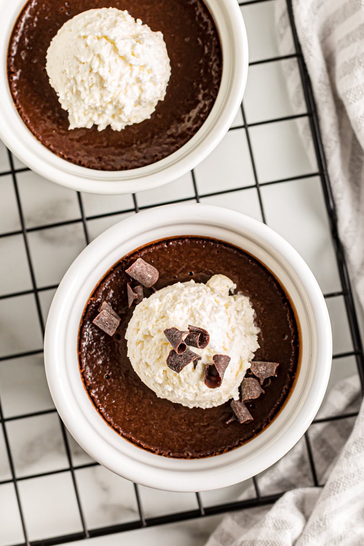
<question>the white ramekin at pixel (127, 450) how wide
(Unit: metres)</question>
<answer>around 0.095 metres</answer>
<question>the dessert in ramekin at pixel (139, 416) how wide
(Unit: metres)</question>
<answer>around 0.096 metres</answer>
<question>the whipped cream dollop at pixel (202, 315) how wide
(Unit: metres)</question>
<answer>around 0.044 metres</answer>
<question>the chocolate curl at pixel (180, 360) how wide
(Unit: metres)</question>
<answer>around 0.007 metres</answer>
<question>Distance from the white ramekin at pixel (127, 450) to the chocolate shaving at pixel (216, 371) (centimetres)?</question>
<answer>around 4.3 centimetres</answer>
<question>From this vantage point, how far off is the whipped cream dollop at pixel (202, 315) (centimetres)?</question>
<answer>around 24.7 centimetres</answer>
